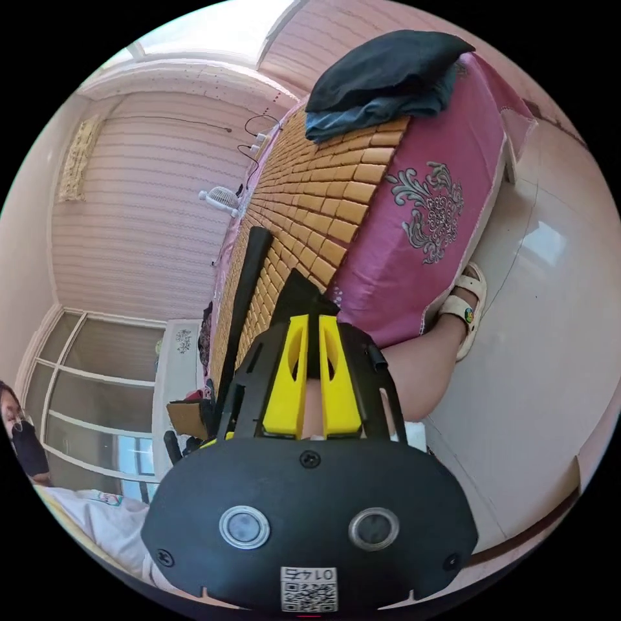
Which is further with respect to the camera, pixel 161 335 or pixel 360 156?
pixel 161 335

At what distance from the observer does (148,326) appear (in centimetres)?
178.5

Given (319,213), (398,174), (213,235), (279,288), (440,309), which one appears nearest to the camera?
(398,174)

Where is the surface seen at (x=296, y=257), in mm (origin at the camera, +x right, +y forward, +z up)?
(-23, 269, 91)

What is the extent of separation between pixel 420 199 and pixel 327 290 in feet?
0.482

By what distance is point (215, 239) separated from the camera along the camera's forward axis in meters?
1.728

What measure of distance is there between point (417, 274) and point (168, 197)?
85.89 inches

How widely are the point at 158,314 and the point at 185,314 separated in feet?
1.259

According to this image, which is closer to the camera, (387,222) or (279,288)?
(387,222)

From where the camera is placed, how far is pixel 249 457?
0.044 m

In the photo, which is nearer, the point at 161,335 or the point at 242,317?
the point at 242,317

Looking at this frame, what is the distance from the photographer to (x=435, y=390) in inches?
9.46

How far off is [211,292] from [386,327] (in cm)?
202.8

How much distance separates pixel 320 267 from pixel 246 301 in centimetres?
29.7

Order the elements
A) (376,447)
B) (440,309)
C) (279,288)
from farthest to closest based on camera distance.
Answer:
(440,309), (279,288), (376,447)

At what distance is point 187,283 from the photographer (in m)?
1.844

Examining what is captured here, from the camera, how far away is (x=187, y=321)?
203.8cm

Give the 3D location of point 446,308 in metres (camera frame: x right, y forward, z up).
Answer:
(0.364, 0.410, 0.021)

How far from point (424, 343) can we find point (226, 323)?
2.467 feet

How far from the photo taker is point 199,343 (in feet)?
5.208

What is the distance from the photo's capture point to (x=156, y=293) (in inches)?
66.73

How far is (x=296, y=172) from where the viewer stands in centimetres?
31.2

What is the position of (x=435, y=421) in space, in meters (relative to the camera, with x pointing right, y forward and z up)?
(0.441, 0.495, -0.374)
